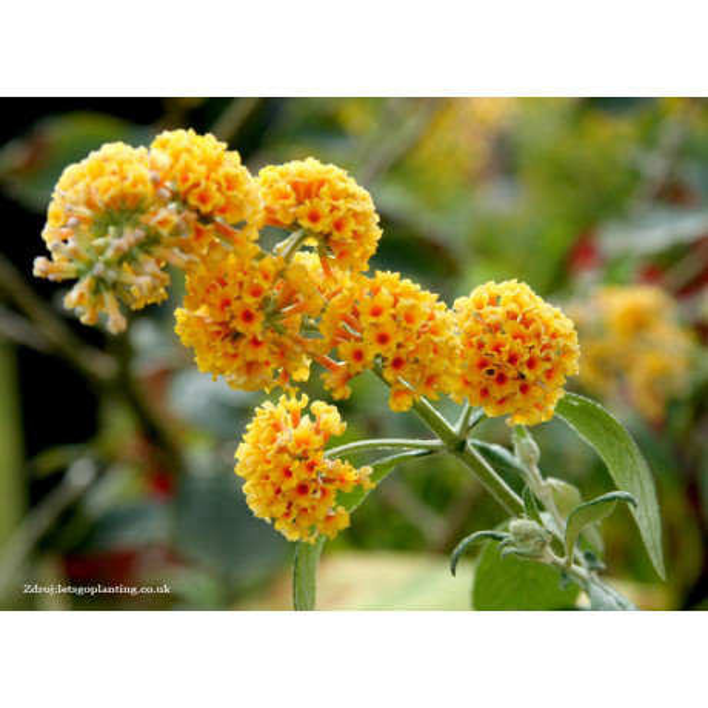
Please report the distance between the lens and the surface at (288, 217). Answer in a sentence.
The camera is separated from the surface at (288, 217) by 23.8 cm.
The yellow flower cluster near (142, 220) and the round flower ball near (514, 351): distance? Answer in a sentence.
Between the yellow flower cluster near (142, 220) and the round flower ball near (514, 351), the distance is 6.8 cm.
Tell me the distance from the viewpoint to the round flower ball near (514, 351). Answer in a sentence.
The distance between the lens and the round flower ball near (514, 351) is 24.5 cm.
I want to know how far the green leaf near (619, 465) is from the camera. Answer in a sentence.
The image puts the green leaf near (619, 465) at a depth of 26.1 cm.
